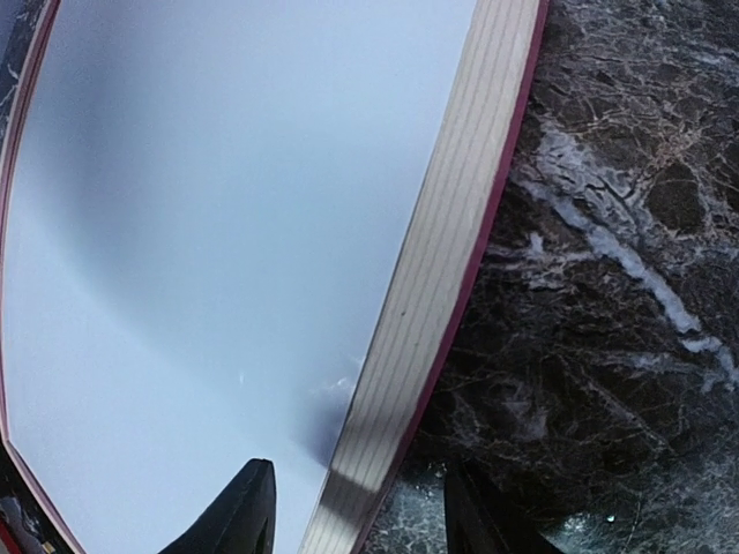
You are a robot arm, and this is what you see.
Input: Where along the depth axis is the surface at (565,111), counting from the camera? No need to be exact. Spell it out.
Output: three inches
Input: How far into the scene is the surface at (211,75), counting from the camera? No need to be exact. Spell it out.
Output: five inches
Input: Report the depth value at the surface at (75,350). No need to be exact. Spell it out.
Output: seven inches
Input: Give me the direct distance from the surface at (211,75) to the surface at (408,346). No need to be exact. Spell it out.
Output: five inches
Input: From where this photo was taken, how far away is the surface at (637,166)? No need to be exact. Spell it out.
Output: three inches
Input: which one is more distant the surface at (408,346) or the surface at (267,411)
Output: the surface at (267,411)
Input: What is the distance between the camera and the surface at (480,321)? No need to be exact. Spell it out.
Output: four inches
